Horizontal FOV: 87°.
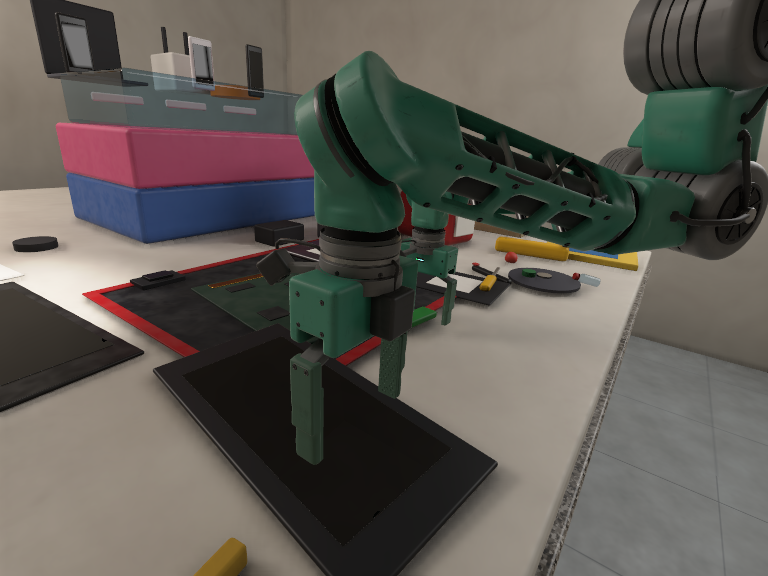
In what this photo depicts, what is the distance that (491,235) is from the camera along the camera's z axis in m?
1.67

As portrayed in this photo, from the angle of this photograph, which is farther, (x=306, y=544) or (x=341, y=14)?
(x=341, y=14)

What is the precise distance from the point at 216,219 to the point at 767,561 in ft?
6.67

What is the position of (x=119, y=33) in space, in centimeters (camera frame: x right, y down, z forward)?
(-170.5, -164.1, 261.0)

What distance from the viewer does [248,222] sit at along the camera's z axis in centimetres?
154.8

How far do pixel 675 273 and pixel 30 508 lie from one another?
2873 millimetres

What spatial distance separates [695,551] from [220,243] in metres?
1.75

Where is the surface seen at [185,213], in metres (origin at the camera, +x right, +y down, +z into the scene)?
(-0.656, -0.246, 1.338)

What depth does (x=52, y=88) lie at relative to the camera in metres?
2.41

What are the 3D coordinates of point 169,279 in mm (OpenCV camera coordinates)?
(-501, -20, 945)

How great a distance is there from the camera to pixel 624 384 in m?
2.05

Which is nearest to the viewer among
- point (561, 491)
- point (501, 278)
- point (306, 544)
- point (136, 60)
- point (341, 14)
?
point (306, 544)

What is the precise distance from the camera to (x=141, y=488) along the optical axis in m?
0.43

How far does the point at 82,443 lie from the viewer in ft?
1.58

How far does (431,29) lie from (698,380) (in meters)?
2.75

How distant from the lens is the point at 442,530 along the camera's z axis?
1.314ft

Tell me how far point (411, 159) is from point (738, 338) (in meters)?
2.85

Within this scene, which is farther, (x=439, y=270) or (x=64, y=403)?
(x=439, y=270)

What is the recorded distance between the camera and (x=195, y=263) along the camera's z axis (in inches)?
44.28

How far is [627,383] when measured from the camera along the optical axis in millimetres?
2063

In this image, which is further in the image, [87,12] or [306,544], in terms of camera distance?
[87,12]

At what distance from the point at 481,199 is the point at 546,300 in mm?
757

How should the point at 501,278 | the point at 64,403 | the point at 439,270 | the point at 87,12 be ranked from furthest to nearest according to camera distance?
the point at 87,12
the point at 501,278
the point at 439,270
the point at 64,403
